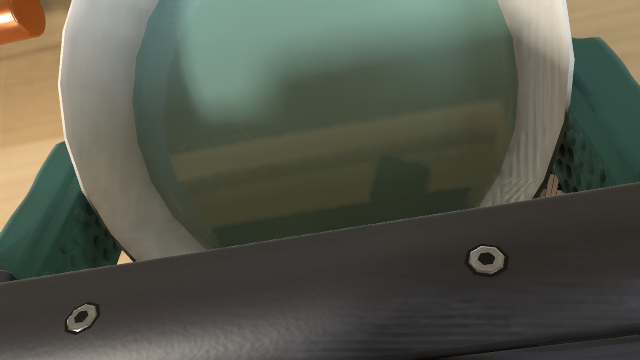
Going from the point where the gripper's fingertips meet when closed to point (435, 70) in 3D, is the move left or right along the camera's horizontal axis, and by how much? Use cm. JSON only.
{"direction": "right", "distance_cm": 2.8}

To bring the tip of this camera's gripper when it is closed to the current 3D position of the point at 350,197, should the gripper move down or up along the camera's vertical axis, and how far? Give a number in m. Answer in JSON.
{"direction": "down", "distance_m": 0.036}

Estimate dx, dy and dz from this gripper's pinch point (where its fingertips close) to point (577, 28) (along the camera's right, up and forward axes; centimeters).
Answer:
(10.2, 2.8, 5.8)

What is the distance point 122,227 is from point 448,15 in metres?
0.088

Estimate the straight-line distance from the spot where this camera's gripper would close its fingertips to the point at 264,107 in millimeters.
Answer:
27

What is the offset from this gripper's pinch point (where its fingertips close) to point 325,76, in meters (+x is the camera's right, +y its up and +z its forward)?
(0.002, -0.007, -0.022)

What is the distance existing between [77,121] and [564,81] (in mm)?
99

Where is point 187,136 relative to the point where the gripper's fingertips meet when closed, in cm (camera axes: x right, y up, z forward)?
(-3.3, -2.1, -1.7)

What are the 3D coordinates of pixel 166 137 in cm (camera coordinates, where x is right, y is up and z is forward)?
(-3.9, 1.1, 13.4)

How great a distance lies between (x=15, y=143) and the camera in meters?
0.242

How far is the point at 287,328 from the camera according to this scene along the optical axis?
0.059 m

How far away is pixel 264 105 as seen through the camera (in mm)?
130

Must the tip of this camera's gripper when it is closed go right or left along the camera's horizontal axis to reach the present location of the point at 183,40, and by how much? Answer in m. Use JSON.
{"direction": "left", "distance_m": 0.034}

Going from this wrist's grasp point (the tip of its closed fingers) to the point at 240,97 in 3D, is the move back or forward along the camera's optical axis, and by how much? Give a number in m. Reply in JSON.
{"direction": "back", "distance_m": 0.019}

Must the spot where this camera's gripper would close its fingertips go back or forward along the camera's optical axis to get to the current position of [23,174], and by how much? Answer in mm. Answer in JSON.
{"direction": "forward", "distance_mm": 92}

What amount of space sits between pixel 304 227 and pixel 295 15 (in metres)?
0.052

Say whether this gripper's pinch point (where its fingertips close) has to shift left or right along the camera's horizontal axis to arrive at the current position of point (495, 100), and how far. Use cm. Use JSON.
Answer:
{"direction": "right", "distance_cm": 4.1}

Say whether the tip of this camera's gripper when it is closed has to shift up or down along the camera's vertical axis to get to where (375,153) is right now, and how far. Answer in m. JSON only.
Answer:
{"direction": "down", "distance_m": 0.026}

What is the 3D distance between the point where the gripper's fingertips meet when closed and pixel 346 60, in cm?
2.4

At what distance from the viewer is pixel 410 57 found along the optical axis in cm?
12.5
